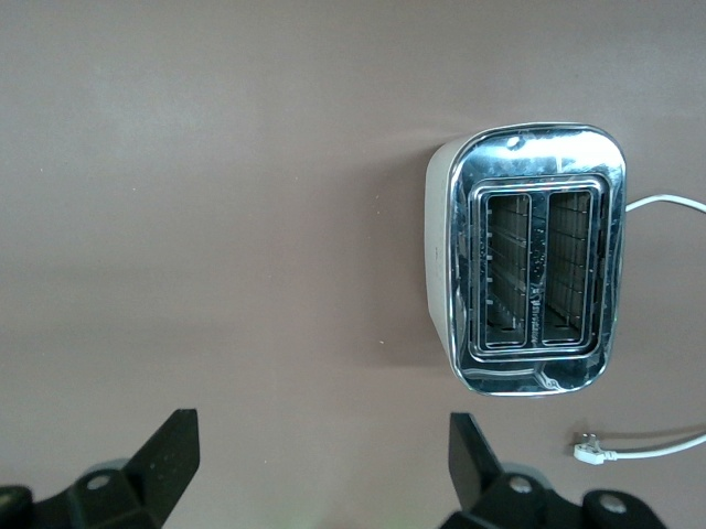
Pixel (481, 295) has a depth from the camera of 38.4 centimetres.
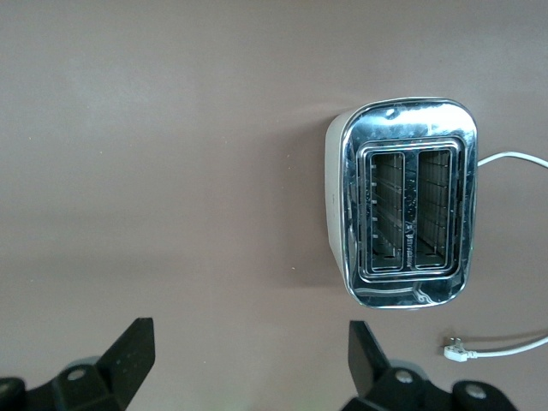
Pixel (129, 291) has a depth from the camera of 59.5 centimetres.
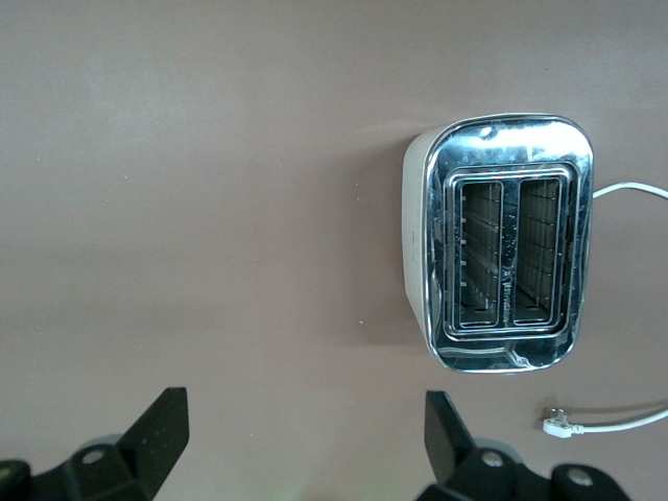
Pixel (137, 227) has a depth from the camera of 55.4 centimetres.
